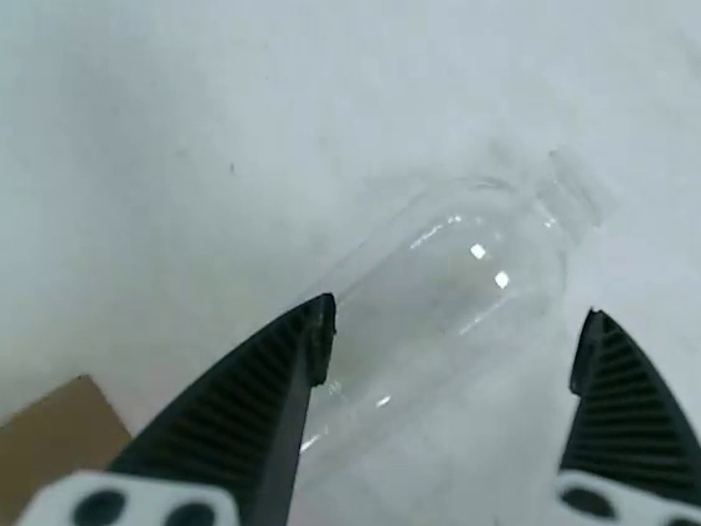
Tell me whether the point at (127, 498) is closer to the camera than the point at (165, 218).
Yes
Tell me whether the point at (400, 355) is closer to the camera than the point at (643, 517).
No
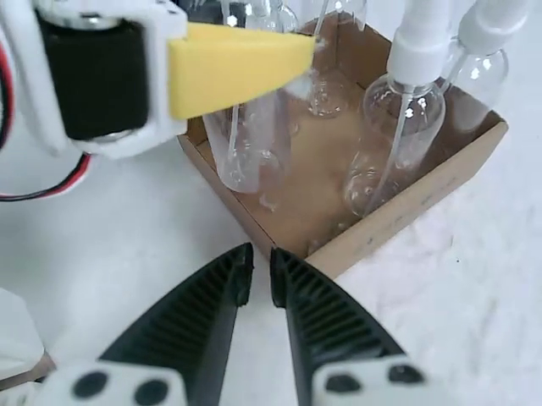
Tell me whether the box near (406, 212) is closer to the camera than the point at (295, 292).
No
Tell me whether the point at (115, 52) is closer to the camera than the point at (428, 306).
Yes
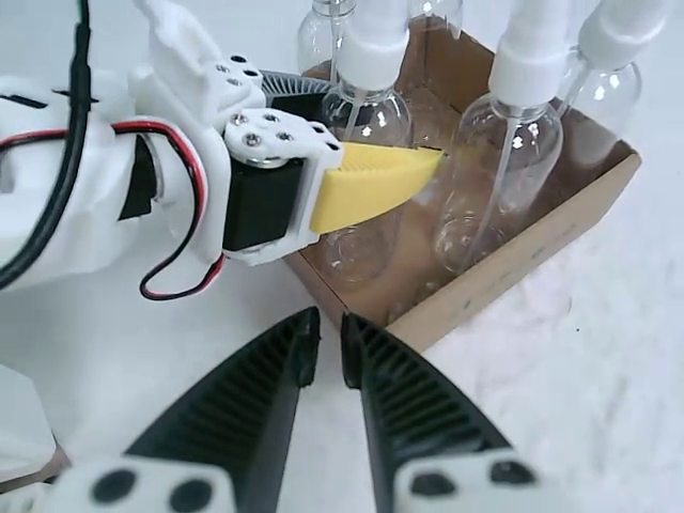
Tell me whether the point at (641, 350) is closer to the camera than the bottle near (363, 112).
No
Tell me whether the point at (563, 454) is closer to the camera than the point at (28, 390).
Yes
